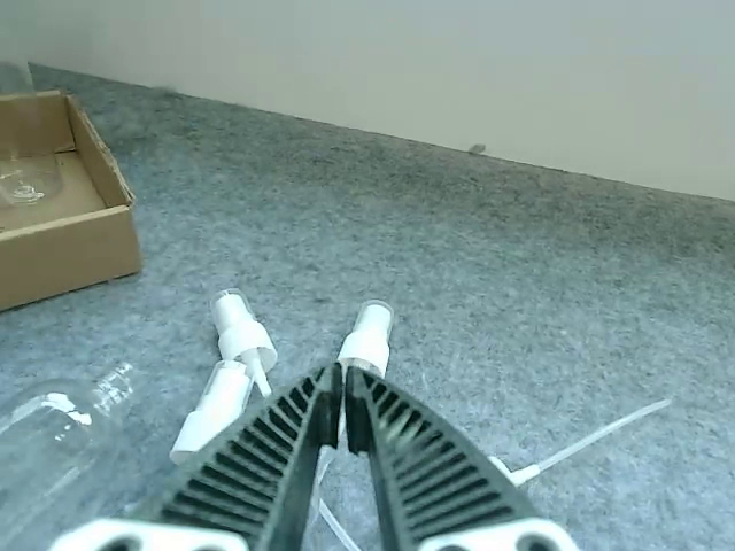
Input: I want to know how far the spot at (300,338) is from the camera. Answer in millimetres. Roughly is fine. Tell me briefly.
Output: I'd estimate 257 mm.
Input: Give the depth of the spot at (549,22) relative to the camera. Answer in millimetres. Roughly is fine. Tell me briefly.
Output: It's about 361 mm away.
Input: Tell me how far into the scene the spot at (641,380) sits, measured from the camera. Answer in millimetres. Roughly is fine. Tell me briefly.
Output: 262 mm.
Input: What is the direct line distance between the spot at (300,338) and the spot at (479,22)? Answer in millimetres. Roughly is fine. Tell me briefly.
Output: Approximately 264 mm.
